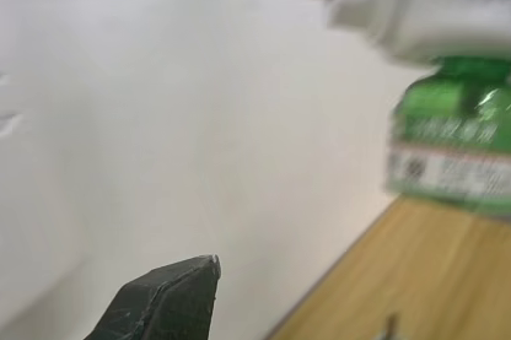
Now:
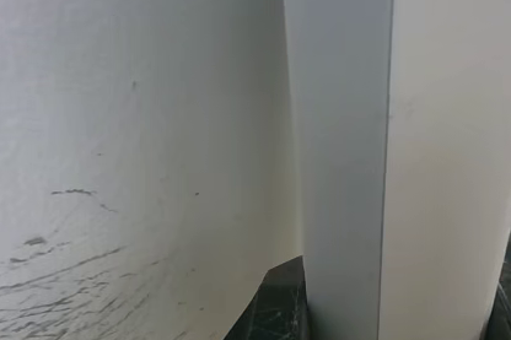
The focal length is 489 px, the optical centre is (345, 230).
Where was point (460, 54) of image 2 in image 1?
out of view
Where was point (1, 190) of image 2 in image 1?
out of view
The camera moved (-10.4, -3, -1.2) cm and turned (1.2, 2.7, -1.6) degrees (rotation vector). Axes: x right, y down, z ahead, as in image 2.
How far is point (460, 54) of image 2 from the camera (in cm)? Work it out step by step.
Match in image 1: out of view, so can't triangulate
Estimated depth ≈ 5.2 cm
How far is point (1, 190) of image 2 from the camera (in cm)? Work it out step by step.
Match in image 1: out of view, so can't triangulate
Estimated depth ≈ 6.8 cm
